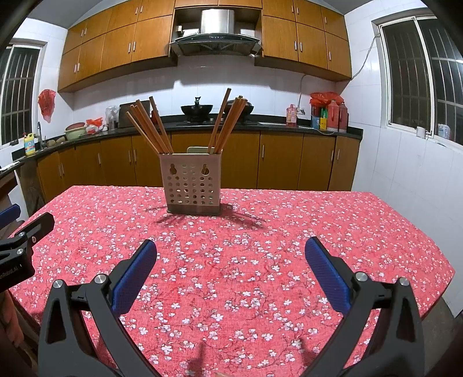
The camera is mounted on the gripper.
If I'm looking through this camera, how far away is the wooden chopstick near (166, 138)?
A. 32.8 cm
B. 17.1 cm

A

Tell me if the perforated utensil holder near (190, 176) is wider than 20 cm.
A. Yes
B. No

B

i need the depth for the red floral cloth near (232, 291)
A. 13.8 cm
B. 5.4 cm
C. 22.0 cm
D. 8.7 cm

C

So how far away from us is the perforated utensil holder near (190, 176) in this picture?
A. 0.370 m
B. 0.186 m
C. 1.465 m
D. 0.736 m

A

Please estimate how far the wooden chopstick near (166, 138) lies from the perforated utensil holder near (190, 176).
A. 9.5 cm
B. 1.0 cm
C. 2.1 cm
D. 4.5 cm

A

